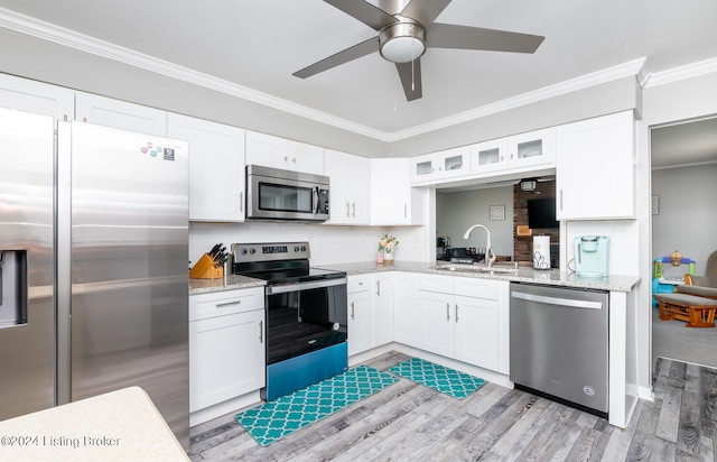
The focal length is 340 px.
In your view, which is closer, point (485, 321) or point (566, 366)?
point (566, 366)

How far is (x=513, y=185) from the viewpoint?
6770 millimetres

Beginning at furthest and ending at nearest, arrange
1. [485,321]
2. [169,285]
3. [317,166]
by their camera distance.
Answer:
[317,166] > [485,321] > [169,285]

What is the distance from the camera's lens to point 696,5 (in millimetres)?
1860

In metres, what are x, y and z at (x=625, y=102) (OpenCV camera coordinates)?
(1.96, -0.94, 2.53)

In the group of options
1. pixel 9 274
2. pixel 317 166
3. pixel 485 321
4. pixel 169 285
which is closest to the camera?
pixel 9 274

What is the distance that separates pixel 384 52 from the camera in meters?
1.80

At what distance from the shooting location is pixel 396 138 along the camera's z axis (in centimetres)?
421

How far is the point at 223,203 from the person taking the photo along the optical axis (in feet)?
8.98

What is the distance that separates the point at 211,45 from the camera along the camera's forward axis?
2.27 metres

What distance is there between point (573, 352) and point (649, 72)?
216 cm

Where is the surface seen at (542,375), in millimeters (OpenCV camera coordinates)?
(1379, 1077, 2580)

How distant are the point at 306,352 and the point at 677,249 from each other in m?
6.76

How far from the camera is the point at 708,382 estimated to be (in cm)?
289

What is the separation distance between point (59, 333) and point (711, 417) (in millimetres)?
3949

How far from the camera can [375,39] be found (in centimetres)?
175

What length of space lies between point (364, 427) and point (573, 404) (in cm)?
151

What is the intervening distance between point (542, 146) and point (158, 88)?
3.07m

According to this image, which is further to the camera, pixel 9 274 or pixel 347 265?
pixel 347 265

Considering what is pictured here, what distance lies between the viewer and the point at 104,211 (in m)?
1.73

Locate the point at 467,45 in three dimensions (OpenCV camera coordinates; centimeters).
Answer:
(56, -95, 176)

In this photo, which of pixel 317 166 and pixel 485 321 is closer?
pixel 485 321

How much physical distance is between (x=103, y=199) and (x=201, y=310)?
88 cm
